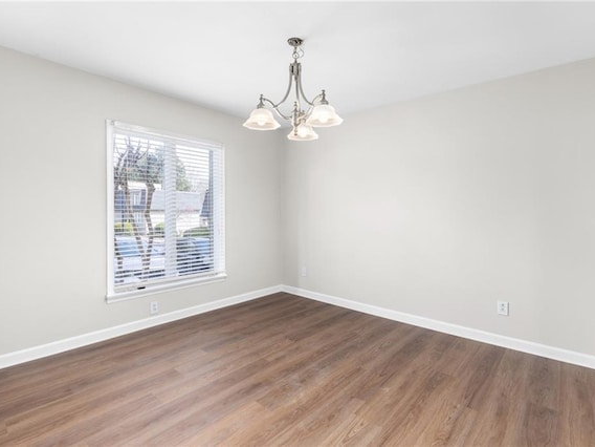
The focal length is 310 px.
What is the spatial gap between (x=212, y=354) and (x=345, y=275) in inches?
81.3

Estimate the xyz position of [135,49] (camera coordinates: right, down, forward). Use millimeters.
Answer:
(-1327, -1420, 2537)

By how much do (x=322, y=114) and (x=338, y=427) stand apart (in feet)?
6.42

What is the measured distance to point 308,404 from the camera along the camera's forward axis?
2.09 metres

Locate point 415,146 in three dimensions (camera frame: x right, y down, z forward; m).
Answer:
(1.35, -0.88, 3.55)

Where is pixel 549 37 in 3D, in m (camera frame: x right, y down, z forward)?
(1.87, -1.38, 2.30)

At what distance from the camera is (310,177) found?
180 inches

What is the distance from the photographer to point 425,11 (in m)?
2.04

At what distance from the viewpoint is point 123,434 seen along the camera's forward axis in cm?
179

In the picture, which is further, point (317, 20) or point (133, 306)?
point (133, 306)

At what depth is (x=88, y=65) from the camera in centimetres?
282

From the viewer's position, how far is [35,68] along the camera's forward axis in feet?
8.76

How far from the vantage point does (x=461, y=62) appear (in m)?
2.72

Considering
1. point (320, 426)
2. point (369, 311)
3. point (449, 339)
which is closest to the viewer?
point (320, 426)

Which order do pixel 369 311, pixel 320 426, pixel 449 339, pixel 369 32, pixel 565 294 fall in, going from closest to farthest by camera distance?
pixel 320 426
pixel 369 32
pixel 565 294
pixel 449 339
pixel 369 311

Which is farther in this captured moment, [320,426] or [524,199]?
[524,199]

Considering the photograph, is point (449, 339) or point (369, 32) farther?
point (449, 339)

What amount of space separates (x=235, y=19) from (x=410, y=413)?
9.46 ft

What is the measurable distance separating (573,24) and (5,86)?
433 cm

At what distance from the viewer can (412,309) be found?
143 inches

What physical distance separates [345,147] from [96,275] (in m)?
3.23

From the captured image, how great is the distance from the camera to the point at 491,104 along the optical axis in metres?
3.05

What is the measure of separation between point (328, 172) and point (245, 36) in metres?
2.29
